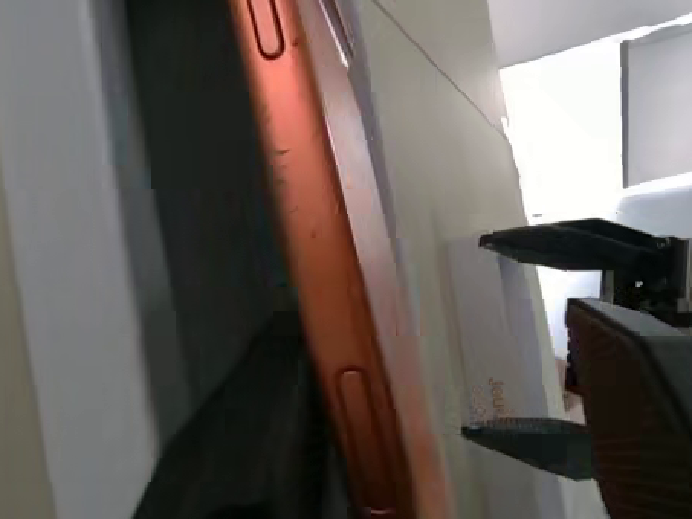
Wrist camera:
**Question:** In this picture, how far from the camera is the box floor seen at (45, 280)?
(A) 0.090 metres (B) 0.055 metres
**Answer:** A

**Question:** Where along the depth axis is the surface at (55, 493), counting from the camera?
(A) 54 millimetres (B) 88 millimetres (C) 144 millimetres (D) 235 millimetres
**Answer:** B

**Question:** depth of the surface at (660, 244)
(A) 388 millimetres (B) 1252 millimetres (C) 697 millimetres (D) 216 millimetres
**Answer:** D

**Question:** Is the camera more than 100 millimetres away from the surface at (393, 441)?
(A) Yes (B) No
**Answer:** B

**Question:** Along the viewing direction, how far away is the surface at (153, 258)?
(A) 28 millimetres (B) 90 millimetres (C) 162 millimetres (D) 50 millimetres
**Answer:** B

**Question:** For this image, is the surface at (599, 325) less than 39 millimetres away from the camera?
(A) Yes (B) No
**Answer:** B

